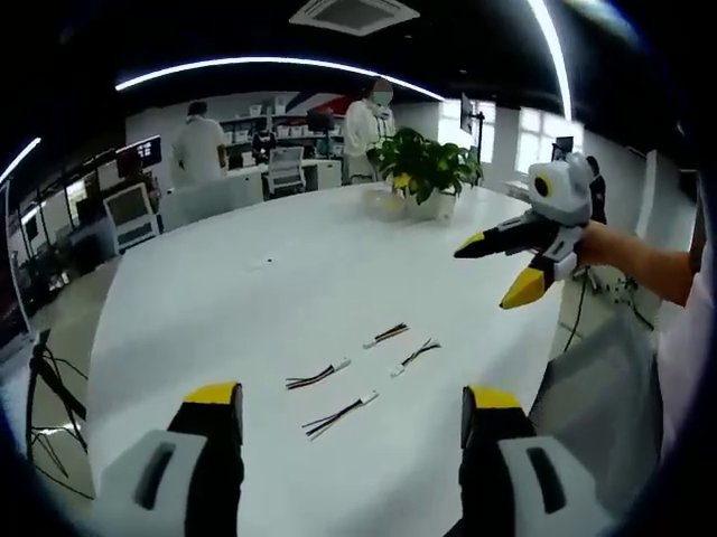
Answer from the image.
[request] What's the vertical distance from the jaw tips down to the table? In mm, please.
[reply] 155
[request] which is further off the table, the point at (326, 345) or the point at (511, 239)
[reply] point at (511, 239)
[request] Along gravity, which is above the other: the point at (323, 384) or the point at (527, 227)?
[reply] point at (527, 227)
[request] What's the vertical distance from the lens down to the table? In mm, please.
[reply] 265
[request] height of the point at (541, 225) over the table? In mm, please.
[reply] 205
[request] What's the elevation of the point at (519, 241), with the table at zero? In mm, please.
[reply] 181
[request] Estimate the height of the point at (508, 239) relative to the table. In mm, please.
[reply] 182
